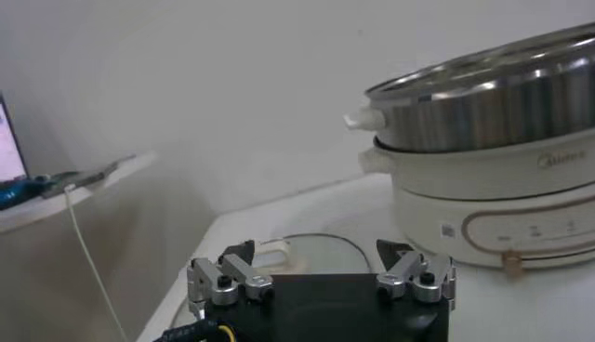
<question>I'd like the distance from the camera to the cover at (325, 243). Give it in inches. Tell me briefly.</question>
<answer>It's 19.8 in away.</answer>
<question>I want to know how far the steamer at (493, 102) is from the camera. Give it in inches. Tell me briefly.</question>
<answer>The steamer at (493, 102) sits about 10.8 in away.</answer>
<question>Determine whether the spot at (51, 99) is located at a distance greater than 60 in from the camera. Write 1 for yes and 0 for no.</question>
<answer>0</answer>
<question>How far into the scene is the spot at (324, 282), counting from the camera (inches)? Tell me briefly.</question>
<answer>The spot at (324, 282) sits about 6.6 in away.</answer>
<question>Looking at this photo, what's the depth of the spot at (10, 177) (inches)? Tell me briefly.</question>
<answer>Close to 26.3 in.</answer>
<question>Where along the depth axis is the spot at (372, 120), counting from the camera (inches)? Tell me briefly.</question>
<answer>It's about 15.1 in away.</answer>
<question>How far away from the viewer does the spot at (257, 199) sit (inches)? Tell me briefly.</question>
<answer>Maybe 31.0 in.</answer>
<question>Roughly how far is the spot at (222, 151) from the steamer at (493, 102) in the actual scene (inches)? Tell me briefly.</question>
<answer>They're about 23.7 in apart.</answer>
